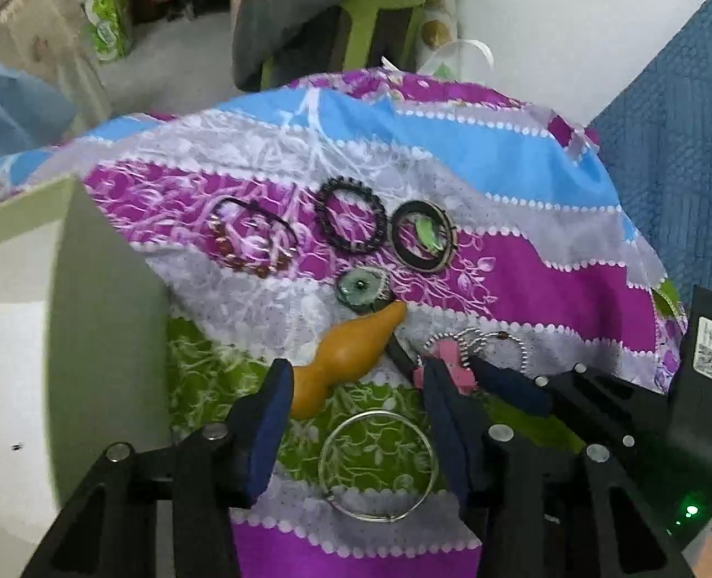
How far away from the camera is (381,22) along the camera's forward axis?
46.7cm

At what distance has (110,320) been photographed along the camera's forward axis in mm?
100

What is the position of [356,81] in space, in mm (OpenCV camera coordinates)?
(0, -221, 314)

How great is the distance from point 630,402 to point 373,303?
157 mm

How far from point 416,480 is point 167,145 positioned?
0.256m

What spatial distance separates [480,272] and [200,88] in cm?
96.9

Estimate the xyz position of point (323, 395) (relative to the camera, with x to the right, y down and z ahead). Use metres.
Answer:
(-0.016, 0.052, 0.162)

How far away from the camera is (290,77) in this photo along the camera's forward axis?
65.6 cm

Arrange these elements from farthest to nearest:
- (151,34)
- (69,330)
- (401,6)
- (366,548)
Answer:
(151,34), (401,6), (366,548), (69,330)

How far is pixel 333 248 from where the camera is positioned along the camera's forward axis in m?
0.202

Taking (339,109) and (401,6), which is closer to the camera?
(339,109)

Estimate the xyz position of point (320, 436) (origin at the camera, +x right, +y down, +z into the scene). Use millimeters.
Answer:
(-18, 76, 164)

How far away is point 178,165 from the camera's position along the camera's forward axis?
189mm

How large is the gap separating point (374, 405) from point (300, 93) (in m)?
0.238

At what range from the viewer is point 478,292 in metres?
0.222

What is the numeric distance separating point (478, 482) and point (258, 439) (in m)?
0.054

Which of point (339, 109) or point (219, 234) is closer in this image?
point (219, 234)

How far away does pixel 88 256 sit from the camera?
8.7 centimetres

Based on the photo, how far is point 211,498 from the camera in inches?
2.16

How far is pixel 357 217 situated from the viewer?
0.716 ft

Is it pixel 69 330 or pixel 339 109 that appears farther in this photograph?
pixel 339 109

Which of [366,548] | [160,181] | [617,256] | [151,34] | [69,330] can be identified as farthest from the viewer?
[151,34]

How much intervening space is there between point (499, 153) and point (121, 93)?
1.103 m
